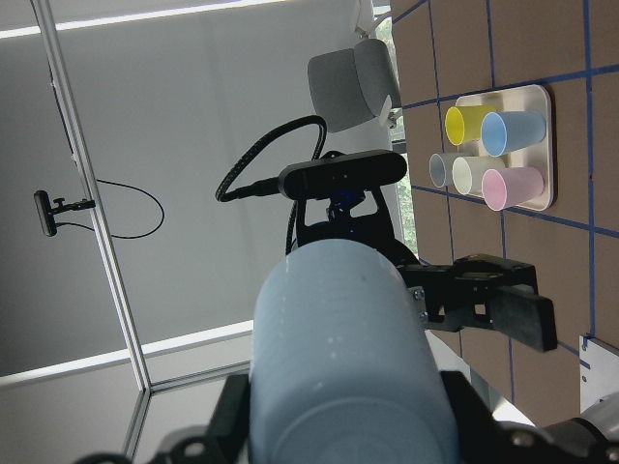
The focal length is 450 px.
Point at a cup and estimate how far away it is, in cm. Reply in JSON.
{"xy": [508, 130], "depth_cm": 73.9}
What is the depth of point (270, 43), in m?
2.18
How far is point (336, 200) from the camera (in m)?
0.32
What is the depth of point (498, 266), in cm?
28.8
